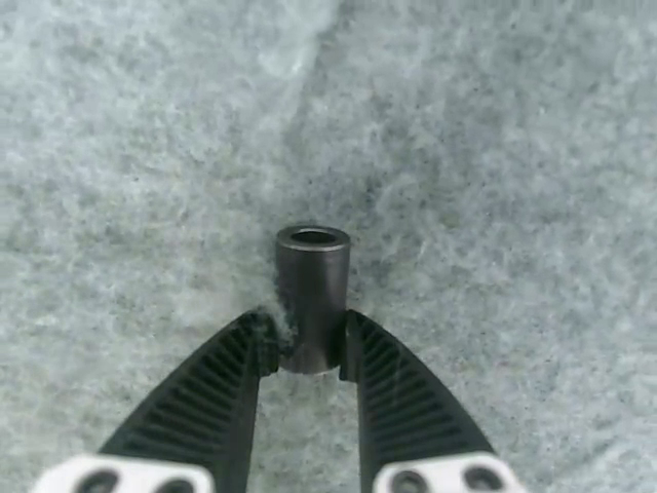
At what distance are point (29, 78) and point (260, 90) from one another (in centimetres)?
5.6

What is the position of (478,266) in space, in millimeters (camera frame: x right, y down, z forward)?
(39, 5, 128)

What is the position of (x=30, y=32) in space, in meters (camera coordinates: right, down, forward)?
(-0.073, -0.051, 0.110)

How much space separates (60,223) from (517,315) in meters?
0.126

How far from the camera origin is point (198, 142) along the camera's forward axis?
0.117 m

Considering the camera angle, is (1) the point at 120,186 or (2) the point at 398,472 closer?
(2) the point at 398,472

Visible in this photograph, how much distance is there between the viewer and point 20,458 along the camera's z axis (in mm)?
134

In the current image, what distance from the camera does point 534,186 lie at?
0.407 feet

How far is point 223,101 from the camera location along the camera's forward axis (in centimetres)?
11.6

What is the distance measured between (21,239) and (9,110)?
0.033 metres

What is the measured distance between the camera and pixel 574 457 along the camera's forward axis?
0.144 metres

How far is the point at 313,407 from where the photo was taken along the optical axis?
0.135m

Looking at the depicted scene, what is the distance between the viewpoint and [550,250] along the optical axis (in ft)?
0.421

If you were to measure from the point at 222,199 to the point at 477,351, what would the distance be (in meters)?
0.083

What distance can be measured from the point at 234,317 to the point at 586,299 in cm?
9.9

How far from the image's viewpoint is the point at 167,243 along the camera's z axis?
4.82 inches

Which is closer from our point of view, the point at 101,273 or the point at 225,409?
the point at 225,409

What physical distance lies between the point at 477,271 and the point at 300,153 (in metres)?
0.058

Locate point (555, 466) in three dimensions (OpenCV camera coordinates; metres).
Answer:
(0.068, 0.068, 0.144)

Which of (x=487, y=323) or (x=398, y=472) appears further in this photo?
(x=487, y=323)

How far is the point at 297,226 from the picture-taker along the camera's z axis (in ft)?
0.402
